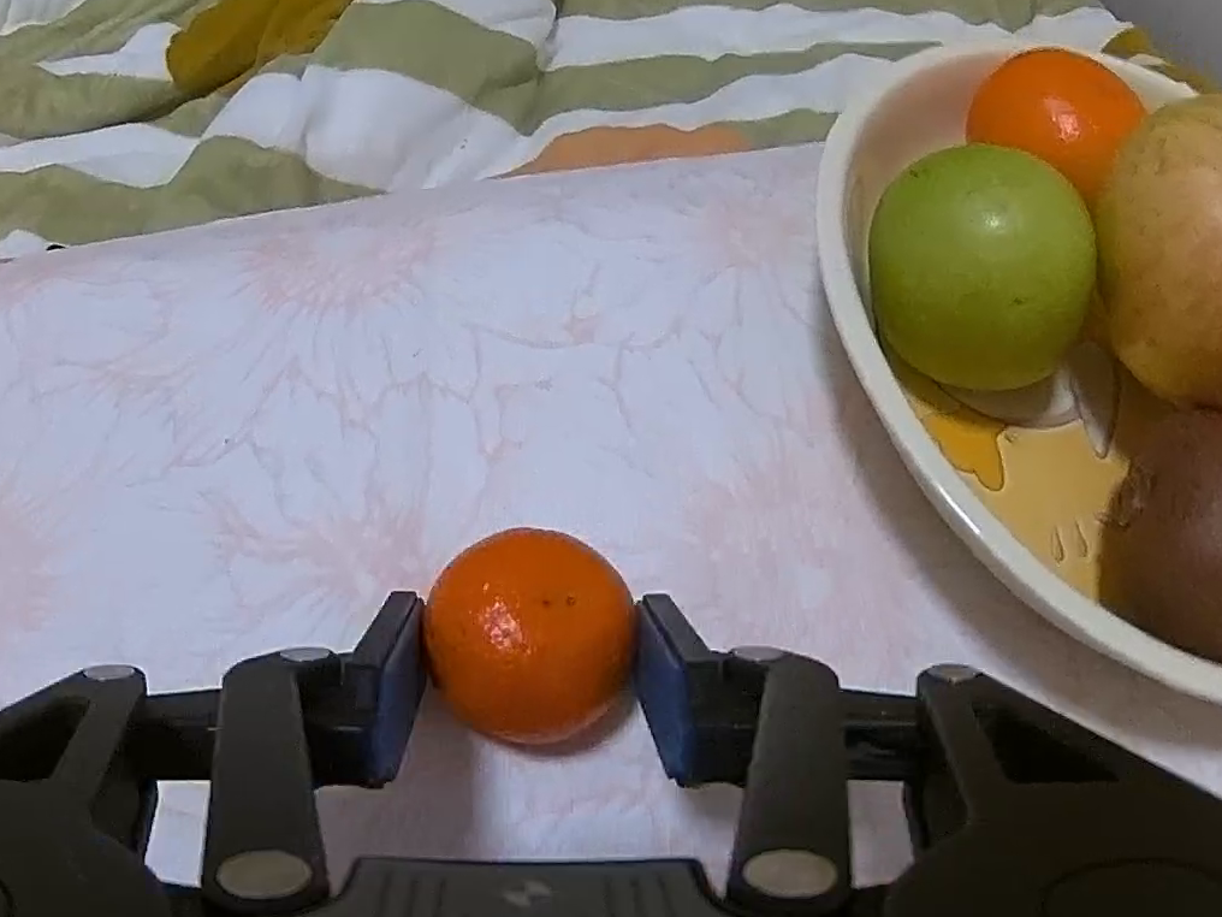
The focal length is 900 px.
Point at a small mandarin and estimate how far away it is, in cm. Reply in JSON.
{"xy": [527, 634], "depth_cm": 14.1}
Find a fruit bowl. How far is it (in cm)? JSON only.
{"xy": [897, 433], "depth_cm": 15.3}
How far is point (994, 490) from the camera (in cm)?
17.6
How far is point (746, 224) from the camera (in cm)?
22.7
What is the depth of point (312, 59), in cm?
49.9
